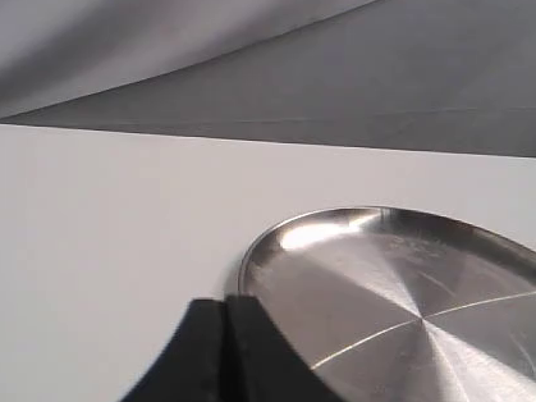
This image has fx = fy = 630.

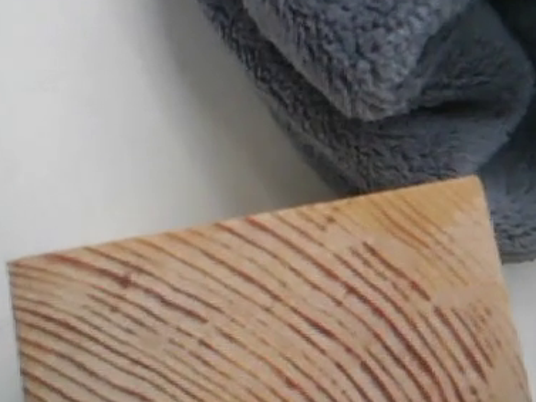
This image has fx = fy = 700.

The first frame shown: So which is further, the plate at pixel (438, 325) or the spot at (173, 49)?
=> The spot at (173, 49)
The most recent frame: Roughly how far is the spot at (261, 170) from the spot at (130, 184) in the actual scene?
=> 4 cm
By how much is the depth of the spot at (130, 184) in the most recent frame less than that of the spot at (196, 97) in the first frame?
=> 90 cm
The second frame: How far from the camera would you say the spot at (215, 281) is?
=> 11 cm
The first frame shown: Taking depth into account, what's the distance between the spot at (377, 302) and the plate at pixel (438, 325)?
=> 4 cm
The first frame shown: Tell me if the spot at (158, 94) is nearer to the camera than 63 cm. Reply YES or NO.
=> NO
